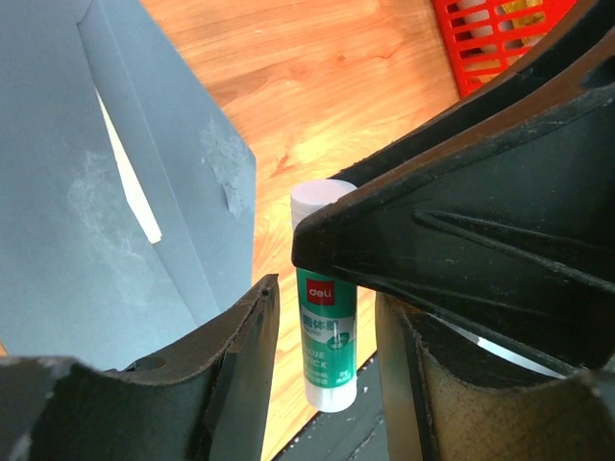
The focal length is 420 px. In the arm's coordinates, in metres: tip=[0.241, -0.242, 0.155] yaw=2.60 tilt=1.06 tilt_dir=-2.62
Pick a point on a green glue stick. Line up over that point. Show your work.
Green glue stick: pixel (329, 336)
Spot straight below the gripper: (326, 283)
Gap right in the image ~ -0.011 m
Gap up in the image ~ -0.014 m
Image right, in the arm's axes = (cos(yaw), sin(yaw)) = (cos(2.60), sin(2.60)) = (-0.857, 0.516)
Image up, in the arm's axes = (-sin(yaw), cos(yaw)) = (-0.516, -0.857)
Move = gap right * image right + gap up * image up = -0.011 * (-0.857, 0.516) + (-0.014) * (-0.516, -0.857) = (0.017, 0.006) m
New position = tip + move = (0.241, -0.242) + (0.017, 0.006) = (0.258, -0.236) m
Distance to move = sqrt(0.017**2 + 0.006**2) = 0.018 m
Lined up before moving (within 0.02 m)? 0.018 < 0.02, so yes
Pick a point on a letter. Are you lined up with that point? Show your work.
Letter: pixel (132, 187)
Spot straight below the gripper: (326, 283)
Gap right in the image ~ -0.024 m
Gap up in the image ~ 0.040 m
Image right, in the arm's axes = (cos(yaw), sin(yaw)) = (cos(2.60), sin(2.60)) = (-0.857, 0.516)
Image up, in the arm's axes = (-sin(yaw), cos(yaw)) = (-0.516, -0.857)
Move = gap right * image right + gap up * image up = -0.024 * (-0.857, 0.516) + 0.040 * (-0.516, -0.857) = (0.000, -0.047) m
New position = tip + move = (0.241, -0.242) + (0.000, -0.047) = (0.241, -0.289) m
Distance to move = sqrt(0.000**2 + (-0.047)**2) = 0.047 m
Lined up (within 0.02 m)? 0.047 >= 0.02, so no
